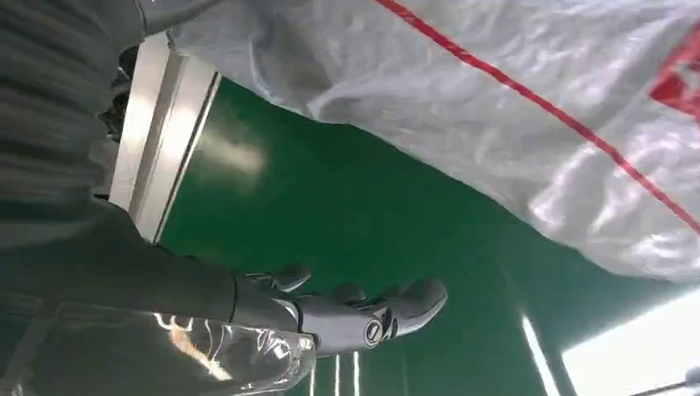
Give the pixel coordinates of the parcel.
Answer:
(512, 108)

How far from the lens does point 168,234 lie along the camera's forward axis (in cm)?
30.0

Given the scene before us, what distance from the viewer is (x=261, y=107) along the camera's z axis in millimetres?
214
